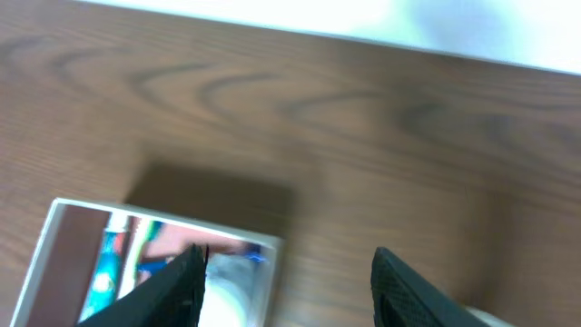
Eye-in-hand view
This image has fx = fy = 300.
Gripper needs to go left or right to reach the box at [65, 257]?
left
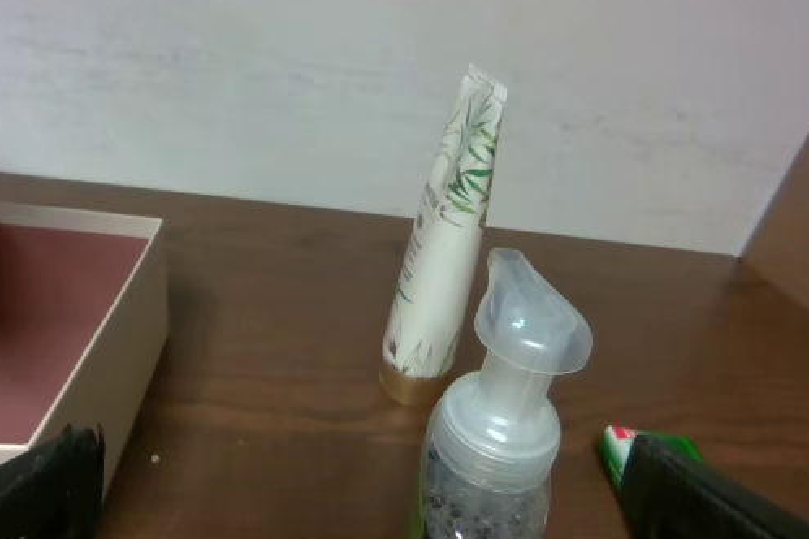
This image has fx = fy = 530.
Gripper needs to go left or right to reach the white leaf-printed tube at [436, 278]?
right
